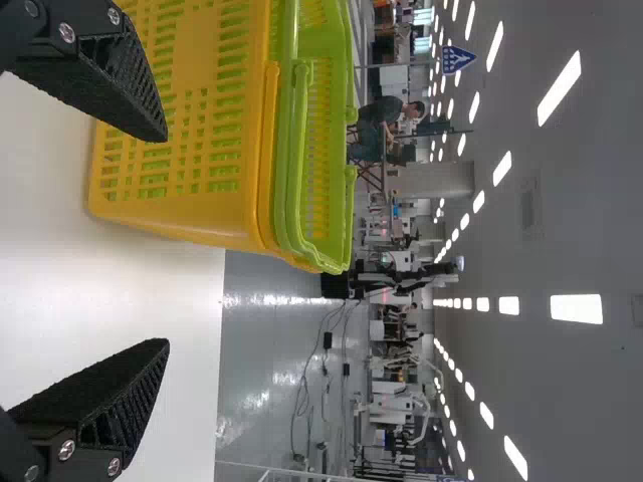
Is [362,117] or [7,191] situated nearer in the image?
[7,191]

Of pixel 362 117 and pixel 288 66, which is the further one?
pixel 362 117

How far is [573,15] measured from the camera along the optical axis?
3953 mm

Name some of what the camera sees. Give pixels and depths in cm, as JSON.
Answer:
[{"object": "yellow basket", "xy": [180, 201], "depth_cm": 31.9}]

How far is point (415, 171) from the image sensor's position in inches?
275.62

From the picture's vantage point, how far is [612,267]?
331.6 cm

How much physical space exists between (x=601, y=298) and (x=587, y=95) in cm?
190.5

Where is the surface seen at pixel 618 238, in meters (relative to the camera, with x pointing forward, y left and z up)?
(3.227, -2.406, 0.002)

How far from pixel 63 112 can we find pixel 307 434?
4.135 m

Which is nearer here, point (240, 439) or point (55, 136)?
point (55, 136)

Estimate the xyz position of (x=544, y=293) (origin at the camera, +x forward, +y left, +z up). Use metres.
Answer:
(4.785, -2.651, -0.672)

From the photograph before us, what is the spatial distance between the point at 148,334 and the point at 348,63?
0.445m

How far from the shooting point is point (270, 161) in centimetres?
29.0

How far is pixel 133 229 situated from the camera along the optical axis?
0.423 m

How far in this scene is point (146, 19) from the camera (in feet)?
1.204

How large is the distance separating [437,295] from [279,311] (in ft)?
17.816

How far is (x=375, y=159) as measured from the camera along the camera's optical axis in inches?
188.09

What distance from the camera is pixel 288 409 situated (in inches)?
130.97
